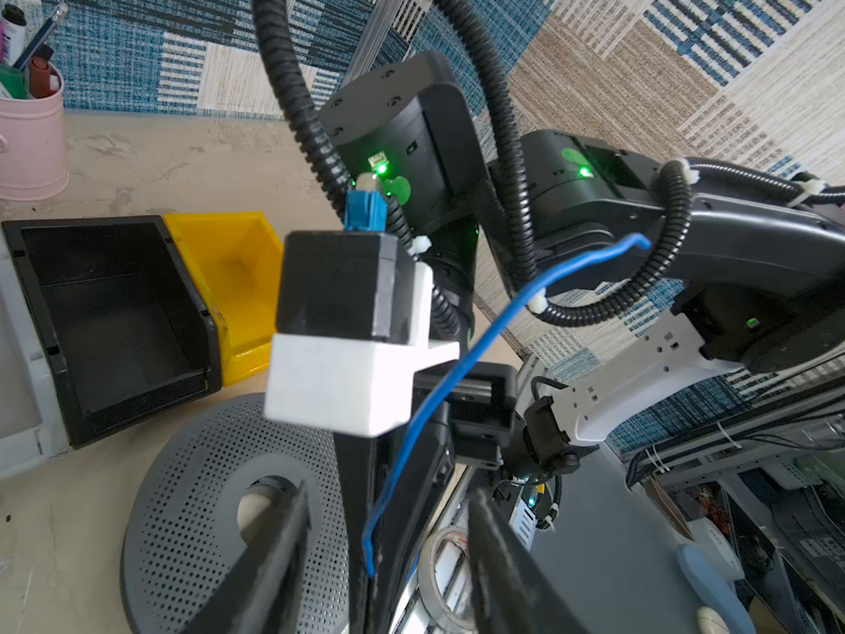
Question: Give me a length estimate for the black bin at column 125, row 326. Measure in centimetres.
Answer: 18.3 cm

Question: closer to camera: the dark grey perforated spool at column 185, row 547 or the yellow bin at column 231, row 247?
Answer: the dark grey perforated spool

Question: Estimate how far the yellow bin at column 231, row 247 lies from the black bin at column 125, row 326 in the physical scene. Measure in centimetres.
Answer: 15.3 cm

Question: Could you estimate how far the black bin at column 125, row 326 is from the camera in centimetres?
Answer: 37.6 cm

